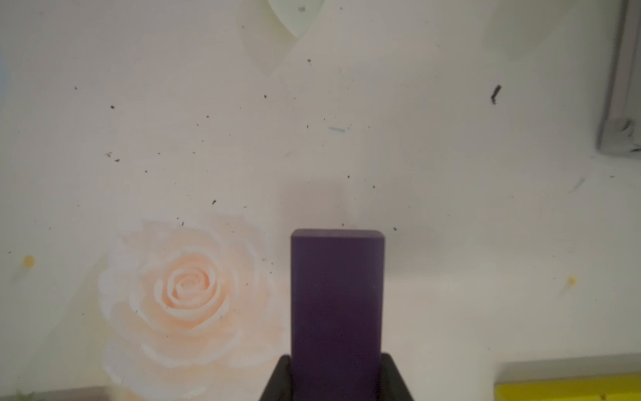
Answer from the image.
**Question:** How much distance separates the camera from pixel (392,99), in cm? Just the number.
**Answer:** 14.2

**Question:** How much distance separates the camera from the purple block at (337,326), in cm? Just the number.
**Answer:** 8.1

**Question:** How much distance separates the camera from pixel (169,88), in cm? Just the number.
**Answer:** 14.7

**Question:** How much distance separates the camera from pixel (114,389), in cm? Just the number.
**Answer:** 14.5

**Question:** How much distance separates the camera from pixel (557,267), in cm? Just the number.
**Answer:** 13.6

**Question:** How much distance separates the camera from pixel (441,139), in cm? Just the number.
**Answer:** 14.1

